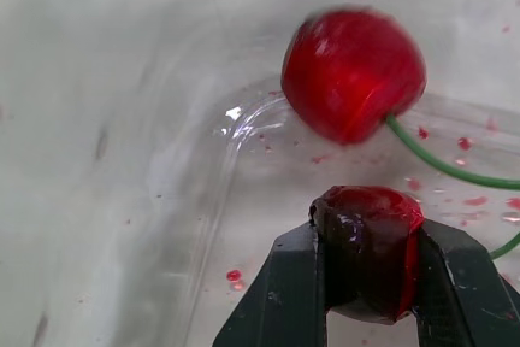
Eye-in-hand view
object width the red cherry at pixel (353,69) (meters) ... 0.034
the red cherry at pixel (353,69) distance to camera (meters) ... 0.108
